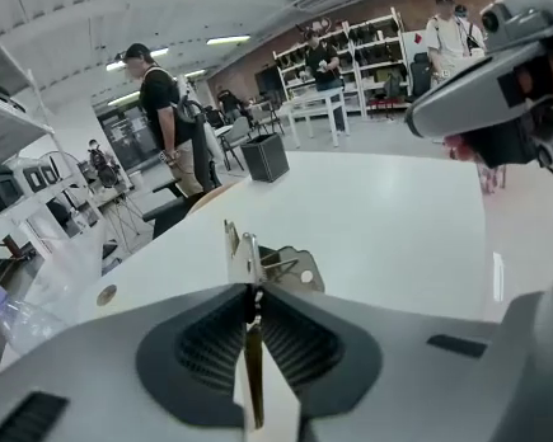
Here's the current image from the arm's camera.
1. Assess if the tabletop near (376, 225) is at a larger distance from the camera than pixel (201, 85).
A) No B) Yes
A) No
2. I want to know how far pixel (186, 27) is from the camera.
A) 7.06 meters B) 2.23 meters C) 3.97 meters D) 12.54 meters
B) 2.23 meters
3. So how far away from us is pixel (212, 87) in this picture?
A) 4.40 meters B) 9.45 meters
A) 4.40 meters
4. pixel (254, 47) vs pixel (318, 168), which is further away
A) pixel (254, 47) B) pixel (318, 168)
A) pixel (254, 47)
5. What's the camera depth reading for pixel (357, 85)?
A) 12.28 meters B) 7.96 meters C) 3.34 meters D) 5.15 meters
C) 3.34 meters
